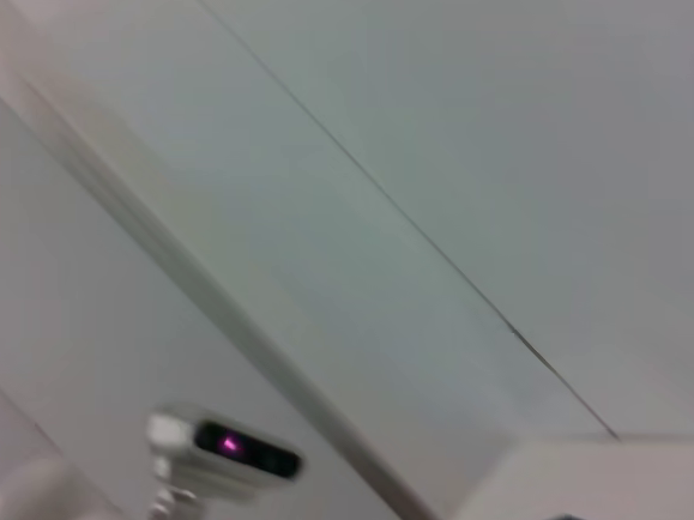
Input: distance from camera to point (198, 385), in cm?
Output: 111.1 centimeters
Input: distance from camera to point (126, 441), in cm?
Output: 109.4 centimeters
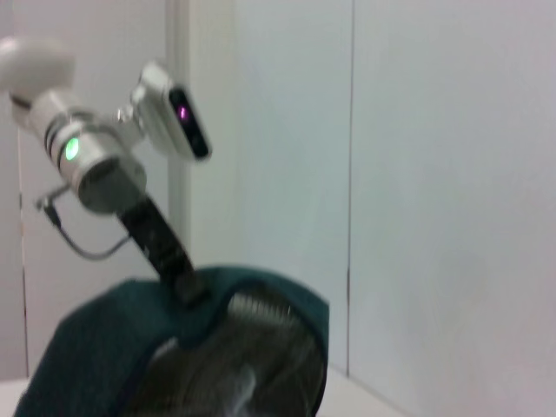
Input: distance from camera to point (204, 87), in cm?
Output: 97.6 centimeters
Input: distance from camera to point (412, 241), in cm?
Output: 58.1 centimeters
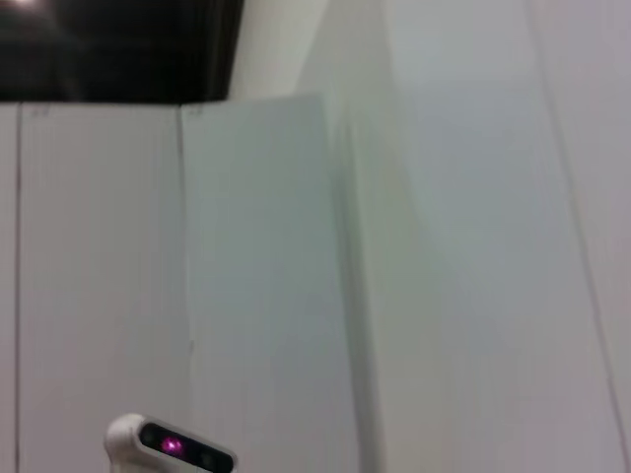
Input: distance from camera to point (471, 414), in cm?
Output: 76.1 centimeters
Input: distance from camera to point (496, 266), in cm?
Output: 68.2 centimeters
